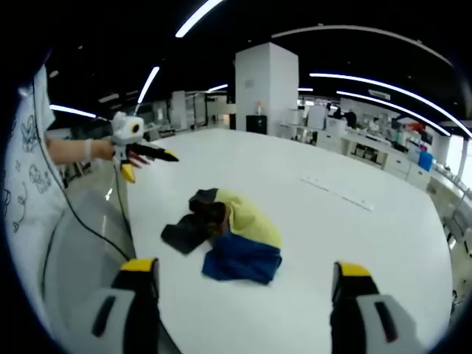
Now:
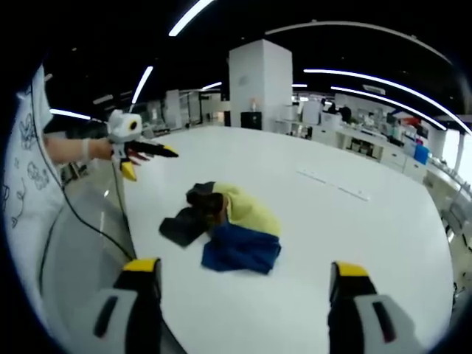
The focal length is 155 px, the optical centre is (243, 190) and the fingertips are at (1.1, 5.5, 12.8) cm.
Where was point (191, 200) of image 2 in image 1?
[193, 207]
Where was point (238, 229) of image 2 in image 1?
[240, 240]
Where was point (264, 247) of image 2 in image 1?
[265, 259]
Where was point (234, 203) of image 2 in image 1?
[236, 213]
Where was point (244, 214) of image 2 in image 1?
[246, 224]
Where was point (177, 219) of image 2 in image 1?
[179, 226]
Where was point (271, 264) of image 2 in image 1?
[271, 275]
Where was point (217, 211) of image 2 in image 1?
[219, 221]
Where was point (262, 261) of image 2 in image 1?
[263, 272]
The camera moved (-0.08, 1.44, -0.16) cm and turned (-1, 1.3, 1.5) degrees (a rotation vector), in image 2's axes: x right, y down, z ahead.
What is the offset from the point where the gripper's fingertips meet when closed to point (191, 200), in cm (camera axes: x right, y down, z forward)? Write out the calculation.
Same point in image 1: (193, 207)
Lens distortion: small
Without the rotation = (193, 207) rotated by (1, -1.3, -1.5) degrees = (190, 206)
Parallax in y = 206 - 200 = 6 px, too small to triangulate
Estimated depth ≈ 31.9 cm
Right of the camera ≈ -11.2 cm
Down from the camera ≈ 2.2 cm
From the fingertips = (right, down, depth) - fingertips = (-11.2, 2.2, 31.9) - (1.1, 5.5, 12.8) = (-12.3, -3.3, 19.1) cm
Would closing now pinch that exact spot? no
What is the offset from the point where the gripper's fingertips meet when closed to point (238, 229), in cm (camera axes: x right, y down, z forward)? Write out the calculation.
Same point in image 1: (240, 240)
Lens distortion: small
Without the rotation = (240, 240) rotated by (1, -1.3, -1.5) degrees = (238, 237)
Parallax in y = 237 - 229 = 8 px, too small to triangulate
Estimated depth ≈ 26.3 cm
Right of the camera ≈ -0.9 cm
Down from the camera ≈ 6.9 cm
From the fingertips = (right, down, depth) - fingertips = (-0.9, 6.9, 26.3) - (1.1, 5.5, 12.8) = (-2.0, 1.4, 13.5) cm
Would closing now pinch that exact spot? no
